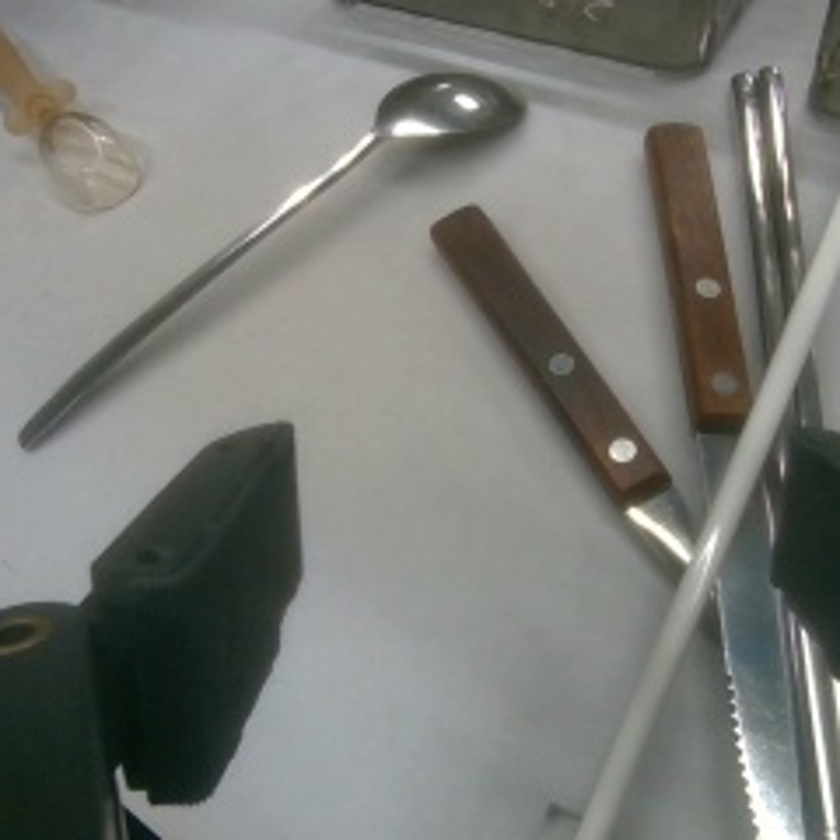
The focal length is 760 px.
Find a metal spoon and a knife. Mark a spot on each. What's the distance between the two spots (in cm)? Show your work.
Metal spoon: pixel (435, 106), depth: about 23.4 cm
Knife: pixel (614, 449), depth: about 16.6 cm
Gap in the image plane: about 11.1 cm
Depth gap = 23.4 - 16.6 = 6.8 cm
Distance = sqrt(gap in the image plane^2 + depth gap^2) = sqrt(11.1^2 + 6.8^2) = 13.0 cm
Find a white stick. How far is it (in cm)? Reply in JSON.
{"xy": [750, 456], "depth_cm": 15.6}
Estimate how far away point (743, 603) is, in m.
0.15
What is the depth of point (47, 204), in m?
0.26
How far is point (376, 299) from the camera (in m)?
0.21
